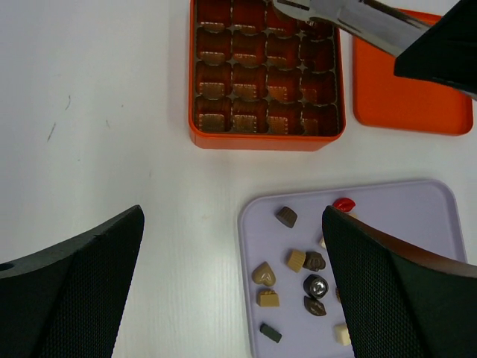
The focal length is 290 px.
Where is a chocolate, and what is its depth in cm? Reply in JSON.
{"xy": [314, 306], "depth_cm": 35.6}
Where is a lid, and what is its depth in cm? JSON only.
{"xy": [390, 101], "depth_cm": 42.1}
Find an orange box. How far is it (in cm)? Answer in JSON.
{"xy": [247, 108], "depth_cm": 37.8}
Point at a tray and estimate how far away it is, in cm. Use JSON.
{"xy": [416, 212], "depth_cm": 40.5}
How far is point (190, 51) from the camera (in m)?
0.33
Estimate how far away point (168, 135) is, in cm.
37.0
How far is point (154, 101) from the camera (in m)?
0.37
